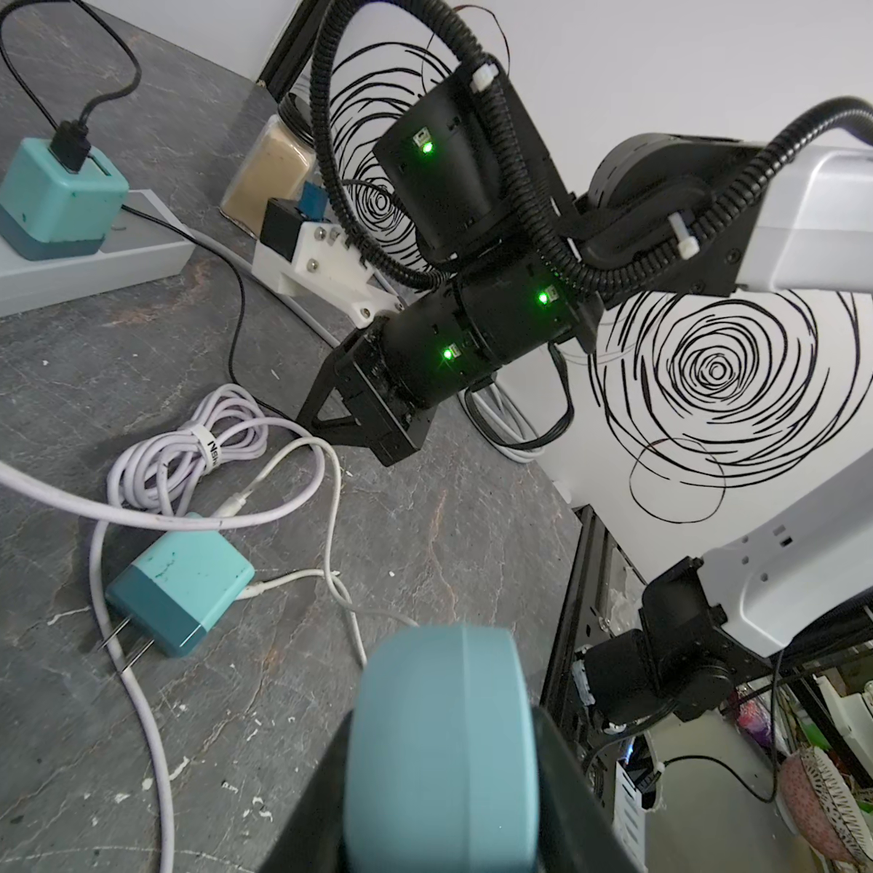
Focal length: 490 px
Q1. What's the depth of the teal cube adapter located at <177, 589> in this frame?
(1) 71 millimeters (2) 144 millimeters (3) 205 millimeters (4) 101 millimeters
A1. 3

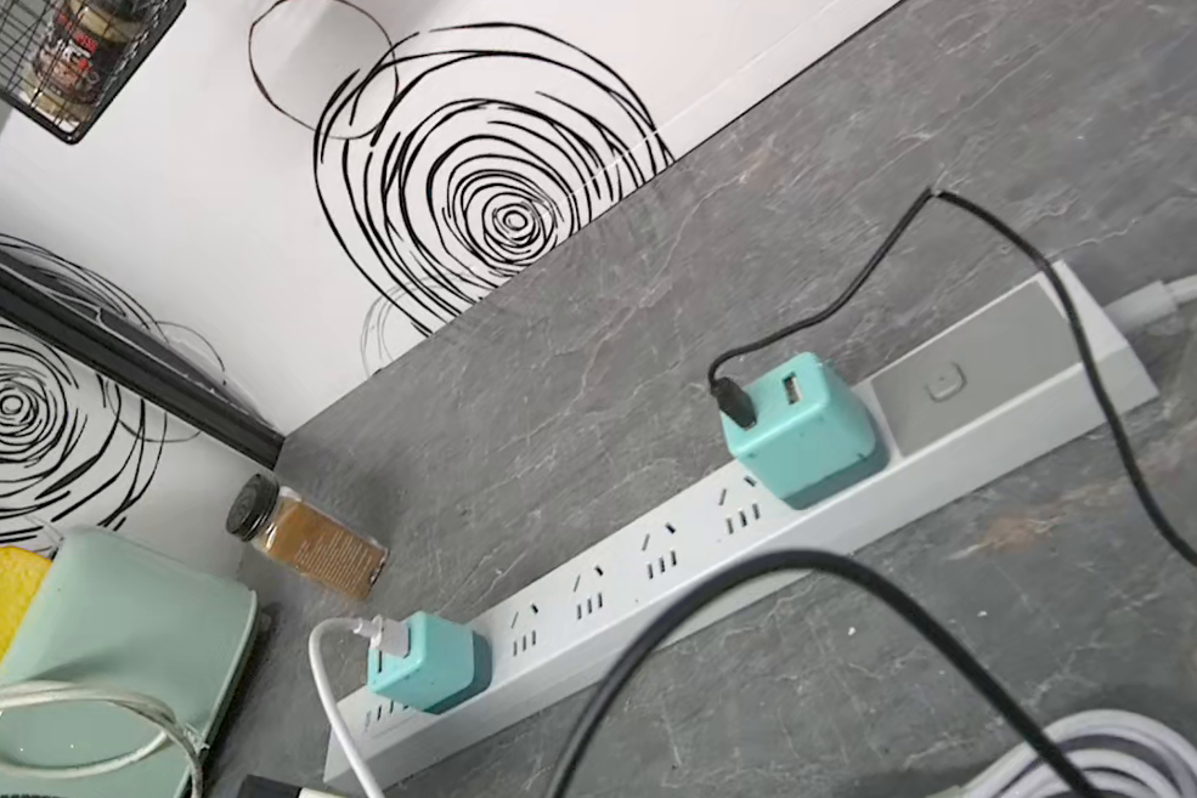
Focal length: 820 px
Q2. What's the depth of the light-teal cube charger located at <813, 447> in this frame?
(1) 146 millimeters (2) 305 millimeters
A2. 2

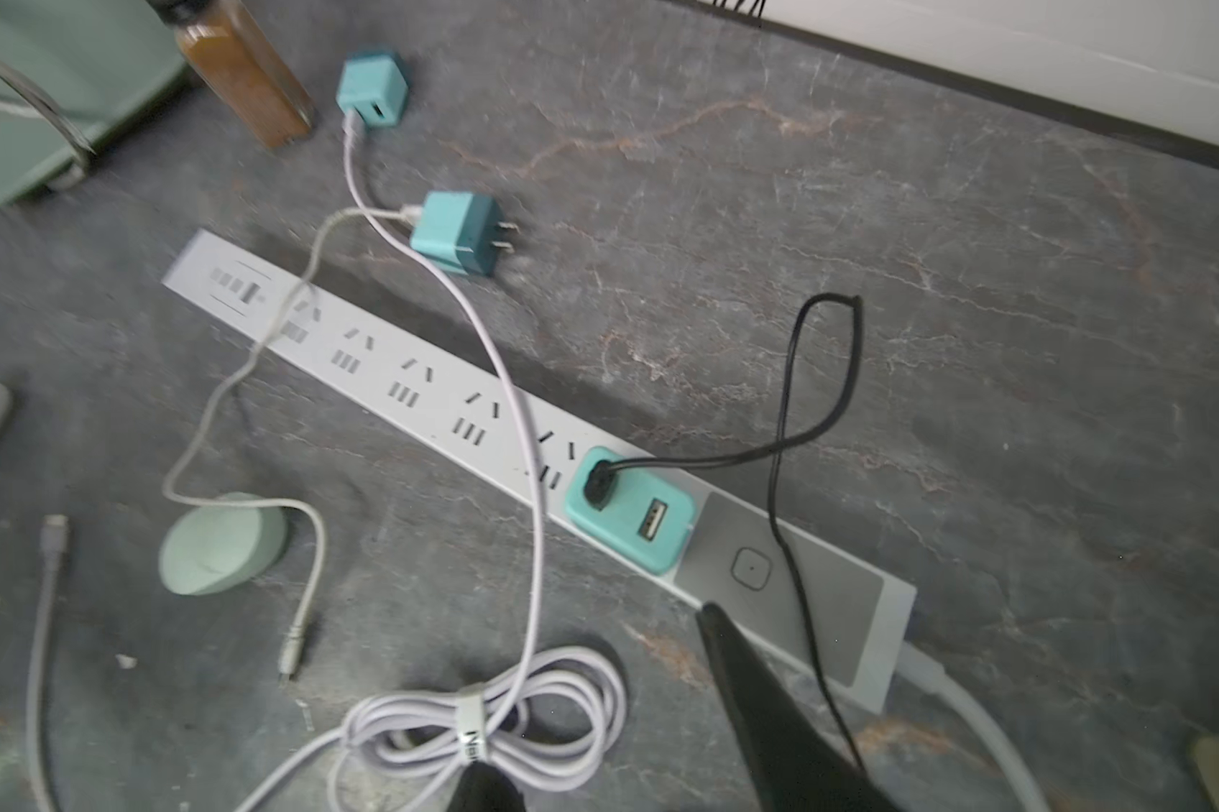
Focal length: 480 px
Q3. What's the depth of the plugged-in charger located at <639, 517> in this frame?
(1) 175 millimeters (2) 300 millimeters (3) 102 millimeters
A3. 1

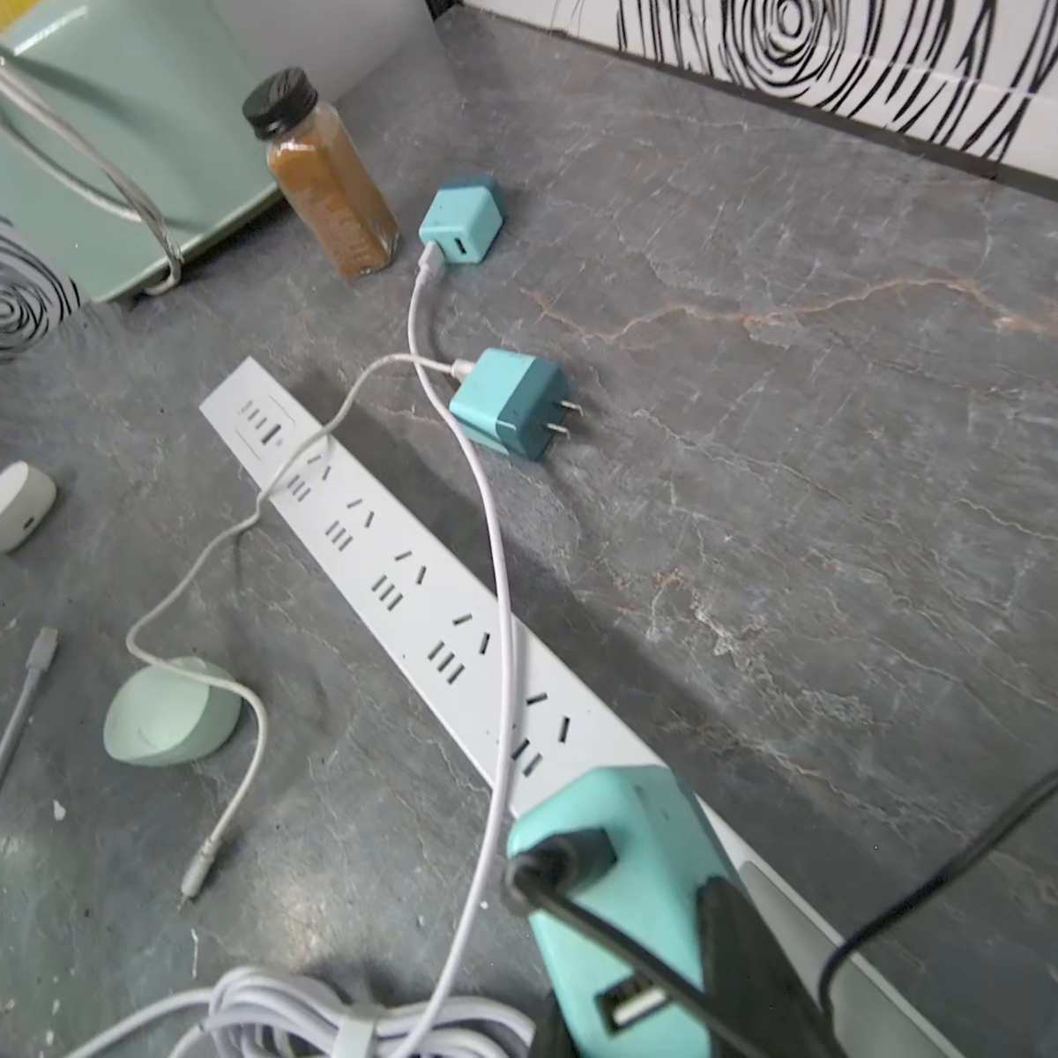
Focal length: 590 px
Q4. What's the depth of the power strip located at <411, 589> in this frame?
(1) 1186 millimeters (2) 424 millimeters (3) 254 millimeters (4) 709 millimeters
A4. 3

